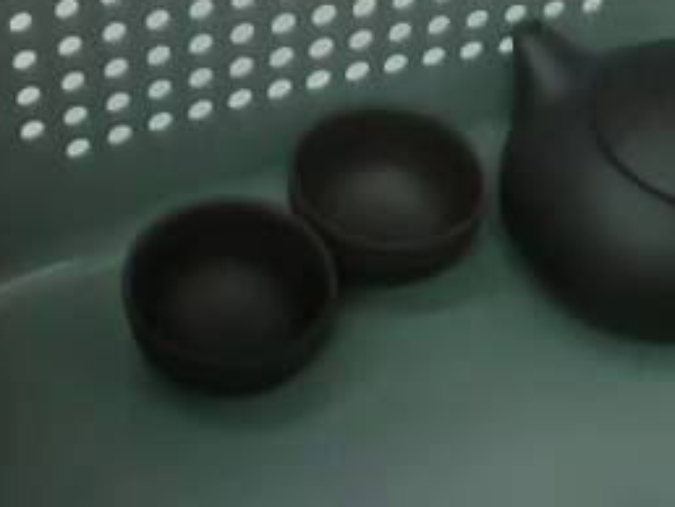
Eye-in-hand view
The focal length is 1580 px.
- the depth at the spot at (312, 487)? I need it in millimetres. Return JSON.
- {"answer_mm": 350}
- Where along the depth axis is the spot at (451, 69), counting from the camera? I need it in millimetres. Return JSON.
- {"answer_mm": 389}
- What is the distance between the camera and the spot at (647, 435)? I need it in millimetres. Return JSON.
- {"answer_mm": 366}
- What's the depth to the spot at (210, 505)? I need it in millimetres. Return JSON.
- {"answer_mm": 345}
